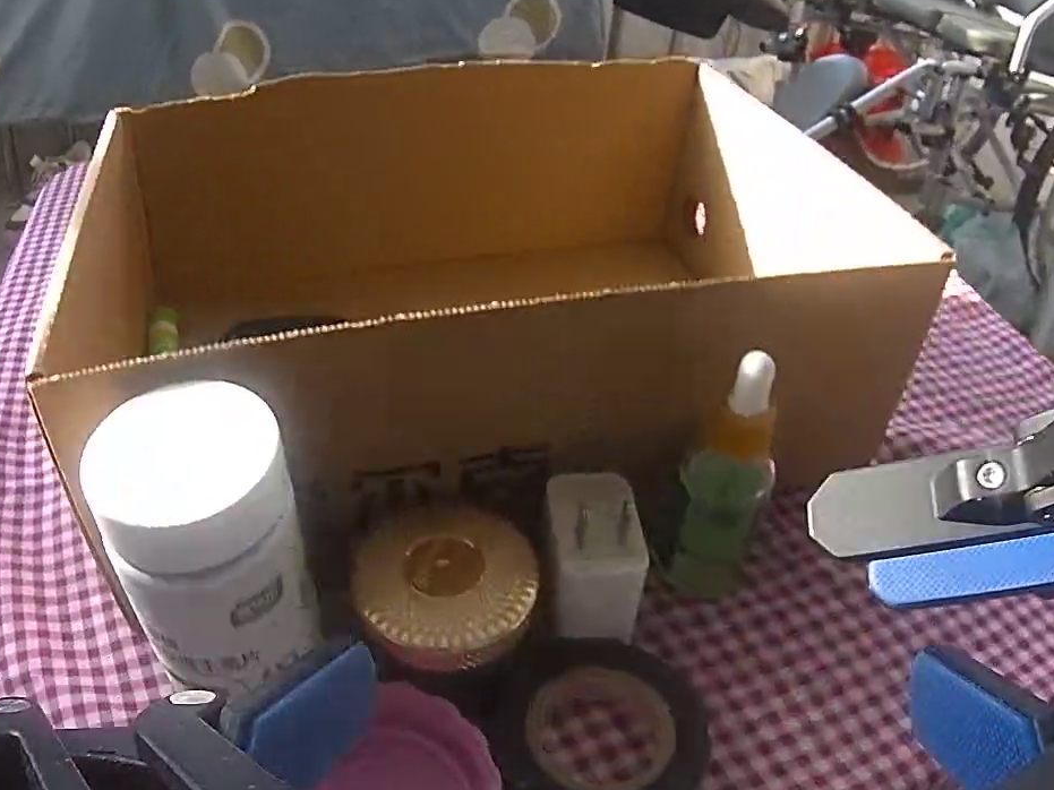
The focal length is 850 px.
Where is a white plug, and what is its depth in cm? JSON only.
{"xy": [596, 554], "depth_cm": 23.9}
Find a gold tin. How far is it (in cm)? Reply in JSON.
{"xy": [445, 582], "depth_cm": 22.6}
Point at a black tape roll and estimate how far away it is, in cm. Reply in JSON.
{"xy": [601, 735], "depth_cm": 23.4}
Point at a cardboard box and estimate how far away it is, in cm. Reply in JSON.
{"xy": [471, 248], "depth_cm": 41.9}
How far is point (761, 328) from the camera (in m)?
0.256
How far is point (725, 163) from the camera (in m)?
0.397
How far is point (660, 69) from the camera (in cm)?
39.3
